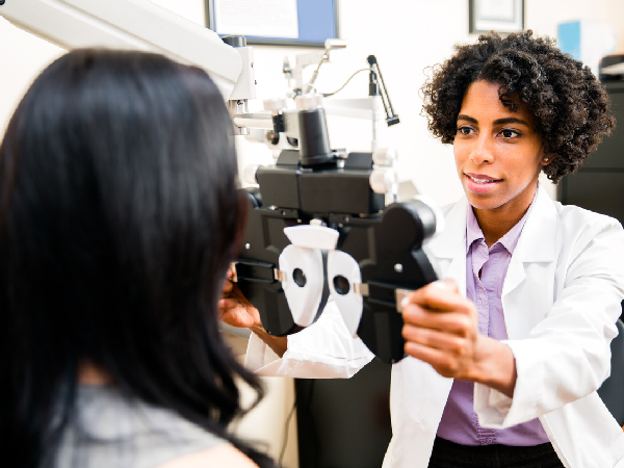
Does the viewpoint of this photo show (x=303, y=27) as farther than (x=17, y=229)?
Yes

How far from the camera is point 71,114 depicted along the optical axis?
0.46m

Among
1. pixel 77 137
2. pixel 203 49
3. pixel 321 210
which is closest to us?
pixel 77 137

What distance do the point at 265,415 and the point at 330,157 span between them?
1378 mm

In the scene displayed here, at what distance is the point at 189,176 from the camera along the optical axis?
493 mm

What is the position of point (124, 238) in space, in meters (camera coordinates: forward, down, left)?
(0.47, 0.00, 0.16)

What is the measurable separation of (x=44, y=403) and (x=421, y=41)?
199cm

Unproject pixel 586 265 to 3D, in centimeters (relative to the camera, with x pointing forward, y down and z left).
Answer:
(103, 6, -50)

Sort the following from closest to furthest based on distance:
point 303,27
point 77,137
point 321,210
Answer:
point 77,137 < point 321,210 < point 303,27

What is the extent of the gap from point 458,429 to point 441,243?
0.39m

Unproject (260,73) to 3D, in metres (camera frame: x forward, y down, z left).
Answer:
(1.66, -0.47, 0.15)

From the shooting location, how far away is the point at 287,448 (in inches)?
76.8

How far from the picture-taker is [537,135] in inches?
47.0

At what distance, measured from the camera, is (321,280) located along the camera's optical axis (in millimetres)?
670

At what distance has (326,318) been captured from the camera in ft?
3.65

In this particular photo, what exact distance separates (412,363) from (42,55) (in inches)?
42.3

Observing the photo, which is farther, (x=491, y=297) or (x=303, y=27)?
(x=303, y=27)

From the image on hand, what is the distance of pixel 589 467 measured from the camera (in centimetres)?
106

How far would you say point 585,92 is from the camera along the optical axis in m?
1.24

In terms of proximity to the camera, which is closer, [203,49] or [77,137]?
[77,137]

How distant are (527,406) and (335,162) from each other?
1.34ft

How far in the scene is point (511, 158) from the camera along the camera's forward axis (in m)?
1.14

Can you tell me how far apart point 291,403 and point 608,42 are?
2.37m
